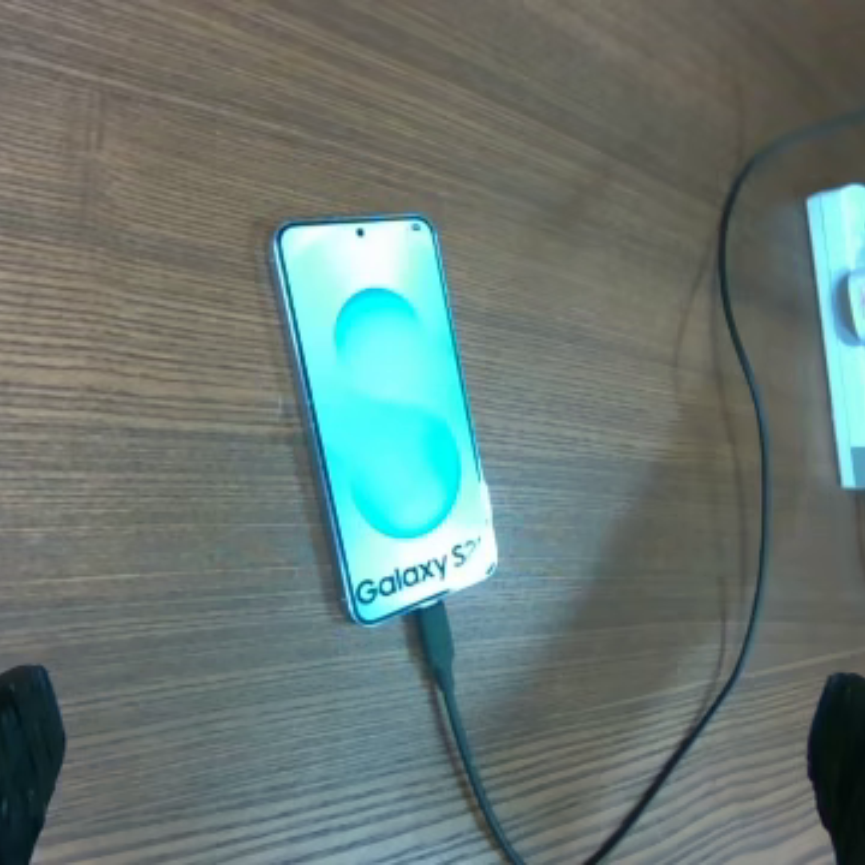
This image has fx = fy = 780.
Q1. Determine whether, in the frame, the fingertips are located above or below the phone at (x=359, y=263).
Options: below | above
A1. below

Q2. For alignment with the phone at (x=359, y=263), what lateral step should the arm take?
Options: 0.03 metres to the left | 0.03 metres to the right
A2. 0.03 metres to the left

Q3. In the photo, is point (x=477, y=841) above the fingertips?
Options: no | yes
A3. no

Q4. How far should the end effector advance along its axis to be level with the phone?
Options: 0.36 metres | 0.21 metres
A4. 0.21 metres

